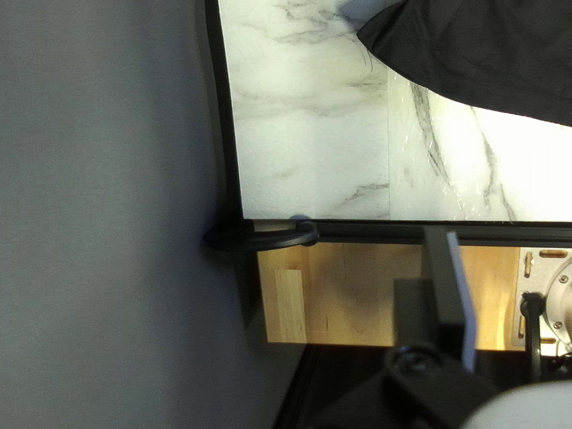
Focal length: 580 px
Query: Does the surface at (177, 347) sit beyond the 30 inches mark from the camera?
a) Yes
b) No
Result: b) No
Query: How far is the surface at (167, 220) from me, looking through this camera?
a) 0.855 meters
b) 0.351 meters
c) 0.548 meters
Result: c) 0.548 meters
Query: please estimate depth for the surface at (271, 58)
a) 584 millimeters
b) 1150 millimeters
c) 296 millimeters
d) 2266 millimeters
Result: a) 584 millimeters
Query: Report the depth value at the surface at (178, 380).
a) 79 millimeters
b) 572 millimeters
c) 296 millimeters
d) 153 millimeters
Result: b) 572 millimeters
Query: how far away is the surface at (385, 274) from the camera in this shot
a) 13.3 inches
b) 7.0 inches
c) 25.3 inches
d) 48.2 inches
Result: c) 25.3 inches
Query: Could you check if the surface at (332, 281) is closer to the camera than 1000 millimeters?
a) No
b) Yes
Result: b) Yes
